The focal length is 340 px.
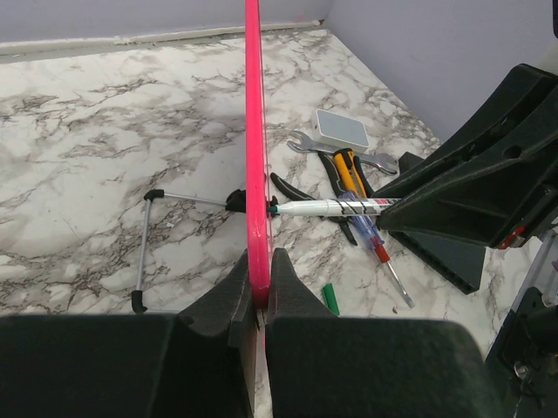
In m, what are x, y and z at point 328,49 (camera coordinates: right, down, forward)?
(0.110, -0.391, 0.808)

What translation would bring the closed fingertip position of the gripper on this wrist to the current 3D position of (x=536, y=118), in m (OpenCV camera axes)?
(0.146, -0.070, 0.035)

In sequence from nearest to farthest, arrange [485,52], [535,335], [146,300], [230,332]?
[230,332] → [146,300] → [535,335] → [485,52]

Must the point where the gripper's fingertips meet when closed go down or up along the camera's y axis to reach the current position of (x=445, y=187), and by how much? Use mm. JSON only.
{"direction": "up", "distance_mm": 34}

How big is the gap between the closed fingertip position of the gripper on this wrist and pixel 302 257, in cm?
31.5

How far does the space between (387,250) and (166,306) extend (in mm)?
333

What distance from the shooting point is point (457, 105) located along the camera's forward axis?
2.511ft

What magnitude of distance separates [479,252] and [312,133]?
0.35 m

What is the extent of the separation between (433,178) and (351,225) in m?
0.31

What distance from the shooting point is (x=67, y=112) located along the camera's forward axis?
437 millimetres

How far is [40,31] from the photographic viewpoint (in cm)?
48.3

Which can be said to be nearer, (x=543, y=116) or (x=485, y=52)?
(x=543, y=116)

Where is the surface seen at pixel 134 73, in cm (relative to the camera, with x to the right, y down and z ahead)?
(-22.6, -21.5, 52.1)

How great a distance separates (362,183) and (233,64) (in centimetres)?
32.3

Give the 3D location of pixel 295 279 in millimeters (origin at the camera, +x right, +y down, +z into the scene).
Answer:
(4, 21, 107)

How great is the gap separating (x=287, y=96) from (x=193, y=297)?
16.73 inches

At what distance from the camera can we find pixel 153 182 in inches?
17.01

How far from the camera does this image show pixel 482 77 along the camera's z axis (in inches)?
27.97

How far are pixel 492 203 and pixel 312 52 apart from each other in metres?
0.66

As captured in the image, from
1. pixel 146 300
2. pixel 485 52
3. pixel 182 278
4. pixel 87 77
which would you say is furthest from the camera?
pixel 485 52

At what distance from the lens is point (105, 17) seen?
1.737 ft

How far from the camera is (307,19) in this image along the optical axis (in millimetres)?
867

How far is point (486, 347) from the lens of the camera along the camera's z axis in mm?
501

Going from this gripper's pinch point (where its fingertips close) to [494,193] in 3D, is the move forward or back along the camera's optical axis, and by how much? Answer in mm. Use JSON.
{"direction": "forward", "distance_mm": 60}

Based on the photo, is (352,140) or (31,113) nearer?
(31,113)

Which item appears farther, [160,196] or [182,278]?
[160,196]

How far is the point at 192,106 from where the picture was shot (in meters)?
0.53
